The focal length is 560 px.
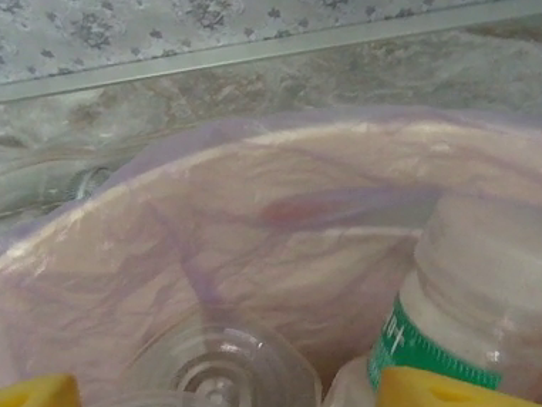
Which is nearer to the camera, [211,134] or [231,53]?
[211,134]

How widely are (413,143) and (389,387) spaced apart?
2.19 inches

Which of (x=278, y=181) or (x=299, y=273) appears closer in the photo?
(x=278, y=181)

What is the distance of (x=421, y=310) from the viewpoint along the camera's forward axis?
14.4 cm

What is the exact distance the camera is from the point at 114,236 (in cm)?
13.0

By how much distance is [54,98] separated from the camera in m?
0.534

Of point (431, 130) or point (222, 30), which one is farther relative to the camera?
point (222, 30)

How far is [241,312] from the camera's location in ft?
0.632

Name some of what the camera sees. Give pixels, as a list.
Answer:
- clear bottle (222, 380)

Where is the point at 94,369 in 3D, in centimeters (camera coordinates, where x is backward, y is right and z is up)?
(-16.2, -5.3, -4.9)

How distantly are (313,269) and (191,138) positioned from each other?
7.6 centimetres

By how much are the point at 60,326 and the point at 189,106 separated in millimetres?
385

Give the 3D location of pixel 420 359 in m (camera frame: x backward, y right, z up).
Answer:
(-0.144, 0.037, -0.039)

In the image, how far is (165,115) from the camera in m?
0.504

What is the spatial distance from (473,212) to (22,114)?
1.651ft

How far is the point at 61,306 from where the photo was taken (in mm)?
136

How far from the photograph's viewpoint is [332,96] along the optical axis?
0.488 m

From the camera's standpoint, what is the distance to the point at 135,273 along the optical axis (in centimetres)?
14.4
